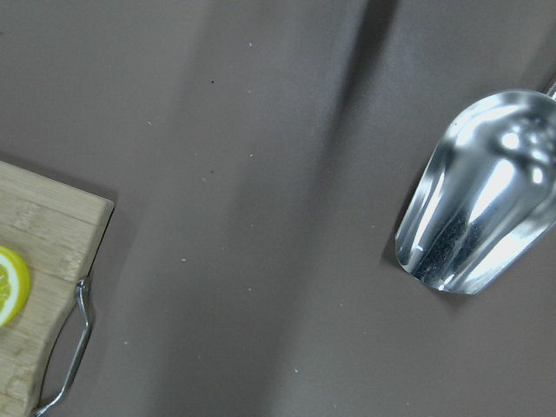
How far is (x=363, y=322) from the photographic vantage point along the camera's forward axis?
303mm

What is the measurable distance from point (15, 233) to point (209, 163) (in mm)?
153

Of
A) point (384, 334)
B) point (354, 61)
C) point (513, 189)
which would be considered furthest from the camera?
point (354, 61)

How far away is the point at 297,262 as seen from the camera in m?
0.309

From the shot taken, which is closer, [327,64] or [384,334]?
[384,334]

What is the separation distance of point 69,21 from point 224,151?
0.570 ft

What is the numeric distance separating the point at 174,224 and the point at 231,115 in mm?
98

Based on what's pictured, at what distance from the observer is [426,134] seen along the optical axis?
31.7cm

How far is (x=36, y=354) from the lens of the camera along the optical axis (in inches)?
11.43

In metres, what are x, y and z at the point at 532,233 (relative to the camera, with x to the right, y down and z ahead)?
(0.179, 0.018, 0.283)

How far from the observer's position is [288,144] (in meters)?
0.319

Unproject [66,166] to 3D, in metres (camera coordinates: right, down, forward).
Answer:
(-0.170, -0.033, 0.321)

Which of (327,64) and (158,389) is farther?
(327,64)

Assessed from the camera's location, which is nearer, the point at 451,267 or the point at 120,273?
the point at 451,267

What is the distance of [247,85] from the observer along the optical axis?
325mm

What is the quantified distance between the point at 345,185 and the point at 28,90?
270 millimetres

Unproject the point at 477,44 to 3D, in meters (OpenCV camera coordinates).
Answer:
(0.160, -0.131, 0.324)

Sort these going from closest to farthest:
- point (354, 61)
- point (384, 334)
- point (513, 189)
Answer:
point (513, 189) < point (384, 334) < point (354, 61)

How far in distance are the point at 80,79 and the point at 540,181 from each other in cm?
35.9

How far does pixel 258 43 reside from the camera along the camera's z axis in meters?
0.329

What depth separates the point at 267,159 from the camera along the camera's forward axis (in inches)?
12.52

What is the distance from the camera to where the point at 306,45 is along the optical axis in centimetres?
32.7

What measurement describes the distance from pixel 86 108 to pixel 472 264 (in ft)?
1.051
